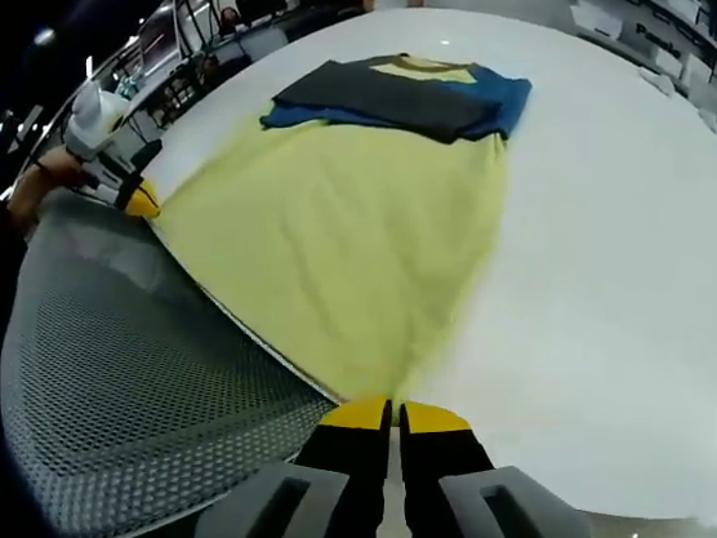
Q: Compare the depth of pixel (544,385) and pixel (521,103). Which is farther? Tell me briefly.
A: Pixel (521,103), by depth.
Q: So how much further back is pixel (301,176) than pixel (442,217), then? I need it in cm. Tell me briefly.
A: That's about 5.4 centimeters.
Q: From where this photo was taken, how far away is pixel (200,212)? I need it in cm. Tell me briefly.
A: Approximately 24.7 centimeters.
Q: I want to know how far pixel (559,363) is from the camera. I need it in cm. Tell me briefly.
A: Somewhere near 11.2 centimeters.
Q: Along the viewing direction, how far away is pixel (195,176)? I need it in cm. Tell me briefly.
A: Estimated at 29.1 centimeters.
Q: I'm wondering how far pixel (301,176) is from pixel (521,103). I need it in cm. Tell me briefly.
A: I get 24.5 centimeters.
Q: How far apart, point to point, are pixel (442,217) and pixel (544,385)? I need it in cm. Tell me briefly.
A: My estimate is 12.3 centimeters.
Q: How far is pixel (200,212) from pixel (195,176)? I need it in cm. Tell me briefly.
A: Straight line: 8.7 centimeters.
